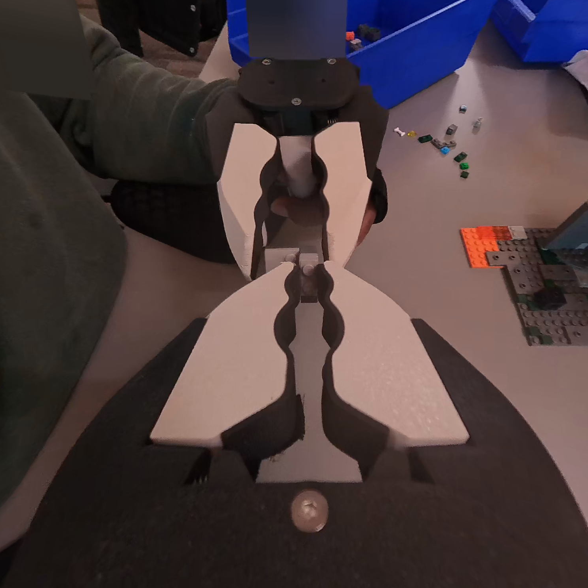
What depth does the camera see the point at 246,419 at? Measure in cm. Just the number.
6.8
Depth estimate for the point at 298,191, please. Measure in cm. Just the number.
20.6
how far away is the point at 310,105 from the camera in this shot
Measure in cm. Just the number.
17.8
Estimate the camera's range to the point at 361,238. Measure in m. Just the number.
0.219
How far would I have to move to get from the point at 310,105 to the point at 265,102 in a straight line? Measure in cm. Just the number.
2.6
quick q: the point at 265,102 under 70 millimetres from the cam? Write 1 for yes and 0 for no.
0
